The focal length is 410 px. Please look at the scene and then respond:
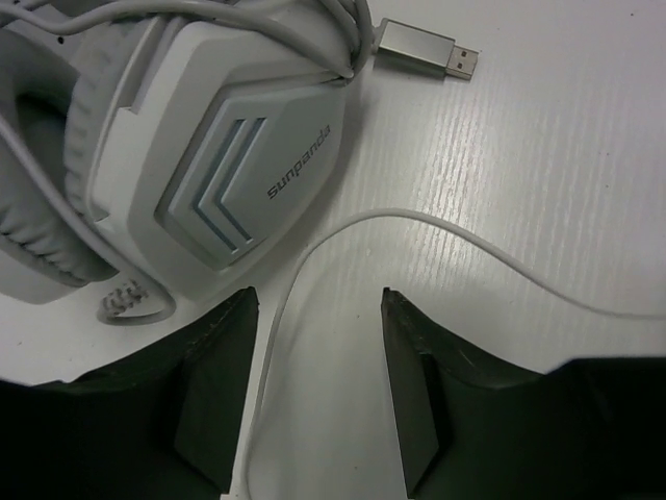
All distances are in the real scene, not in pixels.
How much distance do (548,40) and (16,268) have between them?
0.231 m

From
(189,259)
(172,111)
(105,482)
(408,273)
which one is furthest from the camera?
(408,273)

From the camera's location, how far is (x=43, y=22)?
14.1 cm

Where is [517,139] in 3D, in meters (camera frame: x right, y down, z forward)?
(0.080, -0.049, 0.179)

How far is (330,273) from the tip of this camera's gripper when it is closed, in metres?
0.041

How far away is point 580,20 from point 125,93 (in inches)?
7.47

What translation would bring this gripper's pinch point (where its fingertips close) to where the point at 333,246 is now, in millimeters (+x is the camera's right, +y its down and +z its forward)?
(5, -20, 42)

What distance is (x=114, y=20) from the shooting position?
0.390 ft

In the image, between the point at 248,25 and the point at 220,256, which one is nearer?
the point at 248,25

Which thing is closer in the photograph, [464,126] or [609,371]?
[609,371]

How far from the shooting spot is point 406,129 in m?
0.191

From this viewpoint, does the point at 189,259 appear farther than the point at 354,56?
No

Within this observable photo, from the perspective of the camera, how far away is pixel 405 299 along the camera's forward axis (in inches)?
5.21

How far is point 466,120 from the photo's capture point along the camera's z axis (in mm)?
185

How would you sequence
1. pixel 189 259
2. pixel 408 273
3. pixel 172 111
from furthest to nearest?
pixel 408 273 > pixel 189 259 > pixel 172 111

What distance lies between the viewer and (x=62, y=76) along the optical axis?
15.9 cm

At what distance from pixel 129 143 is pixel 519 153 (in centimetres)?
15.3

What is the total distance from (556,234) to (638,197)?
0.035 meters

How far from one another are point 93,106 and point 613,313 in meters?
0.200

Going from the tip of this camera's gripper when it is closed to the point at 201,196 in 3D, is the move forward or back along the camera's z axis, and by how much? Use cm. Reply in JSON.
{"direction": "back", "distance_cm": 2.3}

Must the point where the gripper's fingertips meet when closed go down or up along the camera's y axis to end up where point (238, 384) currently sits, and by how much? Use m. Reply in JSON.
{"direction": "down", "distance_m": 0.023}

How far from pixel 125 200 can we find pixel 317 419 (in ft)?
0.403

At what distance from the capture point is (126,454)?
0.061 m

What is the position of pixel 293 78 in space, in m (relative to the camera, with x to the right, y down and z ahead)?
(-0.014, -0.057, 0.134)

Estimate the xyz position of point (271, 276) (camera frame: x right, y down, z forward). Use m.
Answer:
(-0.032, 0.012, 0.196)

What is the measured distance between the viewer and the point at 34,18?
0.476 ft

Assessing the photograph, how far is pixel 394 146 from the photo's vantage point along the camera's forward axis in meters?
0.191
